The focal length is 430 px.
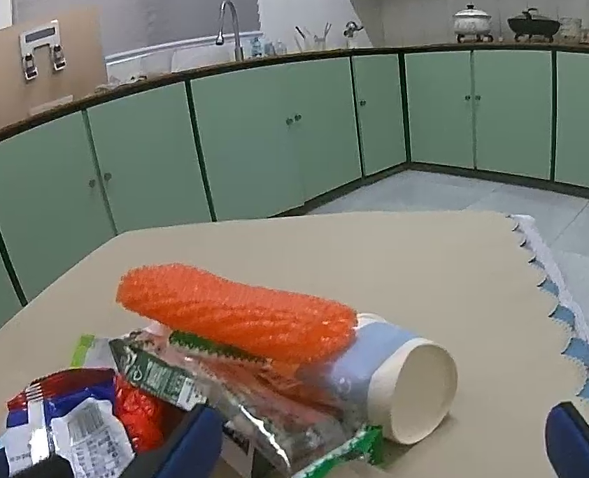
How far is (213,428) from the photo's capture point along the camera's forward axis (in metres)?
0.108

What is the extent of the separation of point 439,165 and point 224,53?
1.388 meters

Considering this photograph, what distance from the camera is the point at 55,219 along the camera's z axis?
1396 millimetres

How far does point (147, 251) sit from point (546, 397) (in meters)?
0.465

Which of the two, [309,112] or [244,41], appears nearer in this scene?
[309,112]

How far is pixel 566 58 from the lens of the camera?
63.58 inches

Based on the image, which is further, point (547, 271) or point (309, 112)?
point (309, 112)

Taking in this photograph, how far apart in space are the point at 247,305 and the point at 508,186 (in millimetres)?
2200

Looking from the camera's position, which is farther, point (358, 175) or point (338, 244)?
point (358, 175)

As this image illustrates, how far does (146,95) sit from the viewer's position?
153.1 centimetres

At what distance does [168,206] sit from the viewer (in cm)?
168.5

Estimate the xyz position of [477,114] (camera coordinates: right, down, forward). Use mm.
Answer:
(957, -707, 2115)

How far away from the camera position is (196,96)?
1.660 meters

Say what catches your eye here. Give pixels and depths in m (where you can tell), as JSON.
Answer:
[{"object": "bunched snack wrapper", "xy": [89, 431], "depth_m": 0.179}, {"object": "orange foam net", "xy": [236, 312]}, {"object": "white cup", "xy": [418, 388], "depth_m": 0.181}]

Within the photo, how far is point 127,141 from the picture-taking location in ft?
5.004

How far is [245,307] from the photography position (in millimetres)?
194

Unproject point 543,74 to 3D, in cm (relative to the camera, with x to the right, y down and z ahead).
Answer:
(116.0, -85.9, 174.0)

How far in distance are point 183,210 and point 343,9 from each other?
74.54 inches
